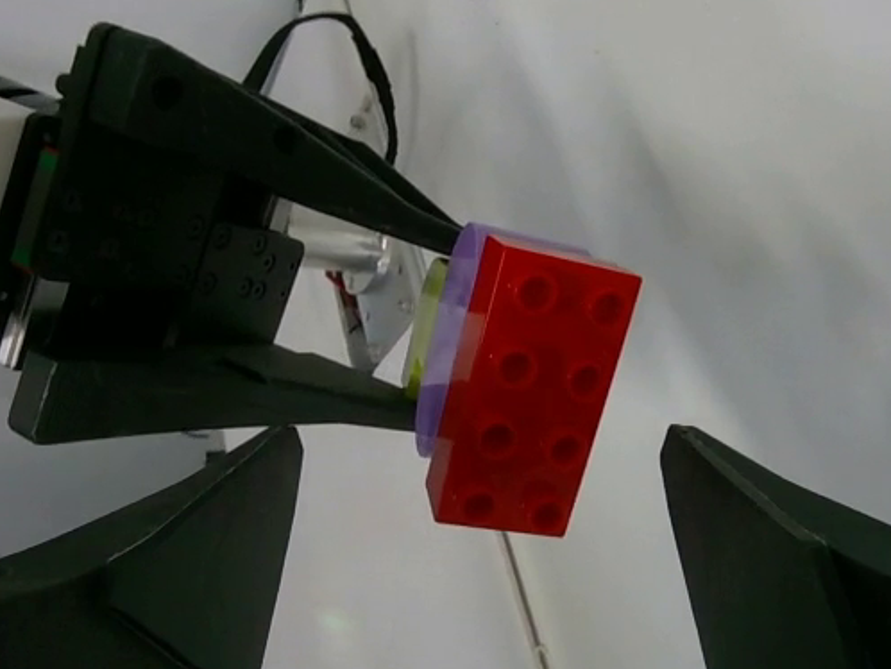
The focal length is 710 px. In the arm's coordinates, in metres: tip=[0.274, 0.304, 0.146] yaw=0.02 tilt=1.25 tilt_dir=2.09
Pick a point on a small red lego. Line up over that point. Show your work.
Small red lego: at (550, 312)
Going straight down, the gripper lands at: (481, 441)
Gap right in the image ≈ 0.017 m
Gap up in the image ≈ 0.026 m
Image right, in the arm's axes = (cos(yaw), sin(yaw)) = (cos(0.02), sin(0.02)) = (1.000, 0.020)
Image up, in the arm's axes = (-sin(yaw), cos(yaw)) = (-0.020, 1.000)
Move = gap right · image right + gap up · image up = 0.017 · (1.000, 0.020) + 0.026 · (-0.020, 1.000) = (0.016, 0.026) m
Goal = tip + move = (0.274, 0.304) + (0.016, 0.026) = (0.290, 0.330) m
Length of the move = √(0.016² + 0.026²) = 0.031 m
Lined up to begin with (within 0.02 m)? 0.031 ≥ 0.02, so no
